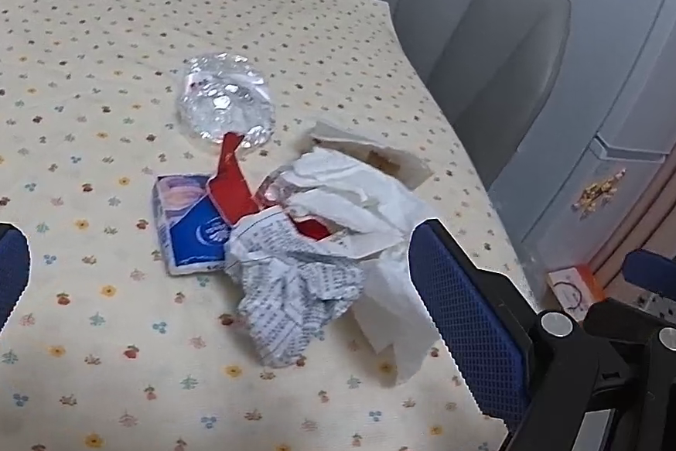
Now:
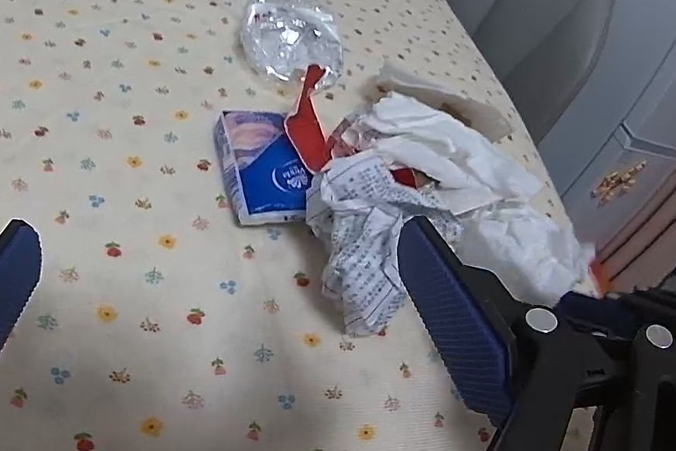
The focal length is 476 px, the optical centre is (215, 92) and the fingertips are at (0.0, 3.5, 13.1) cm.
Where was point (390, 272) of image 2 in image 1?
[291, 312]
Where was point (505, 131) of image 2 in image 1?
[430, 172]
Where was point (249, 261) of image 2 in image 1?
[179, 305]
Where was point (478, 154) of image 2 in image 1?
[390, 200]
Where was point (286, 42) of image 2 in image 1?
[220, 107]
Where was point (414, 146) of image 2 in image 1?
[328, 197]
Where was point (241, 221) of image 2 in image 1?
[171, 272]
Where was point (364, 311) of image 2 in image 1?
[270, 346]
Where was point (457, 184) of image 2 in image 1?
[366, 229]
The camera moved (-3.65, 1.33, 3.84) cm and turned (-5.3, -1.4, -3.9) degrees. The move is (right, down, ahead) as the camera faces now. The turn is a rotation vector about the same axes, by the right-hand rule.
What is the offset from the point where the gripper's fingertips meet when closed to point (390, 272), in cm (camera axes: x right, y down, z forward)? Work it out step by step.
Same point in image 1: (291, 312)
Lens distortion: too large to triangulate
Estimated depth ≈ 17.3 cm
Right of the camera ≈ 7.1 cm
Down from the camera ≈ 7.3 cm
Offset = (right, down, depth) − fingertips = (7.1, 7.3, 17.3) − (0.0, 3.5, 13.1) = (7.1, 3.8, 4.2) cm
Is that point where the fingertips would close? no
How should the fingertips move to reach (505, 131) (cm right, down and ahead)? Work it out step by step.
Same point in image 1: (430, 172)
Lens distortion: too large to triangulate
Estimated depth ≈ 27.2 cm
Right of the camera ≈ 19.1 cm
Down from the camera ≈ 2.5 cm
Offset = (right, down, depth) − fingertips = (19.1, 2.5, 27.2) − (0.0, 3.5, 13.1) = (19.1, -1.0, 14.1) cm
Is that point where the fingertips would close? no
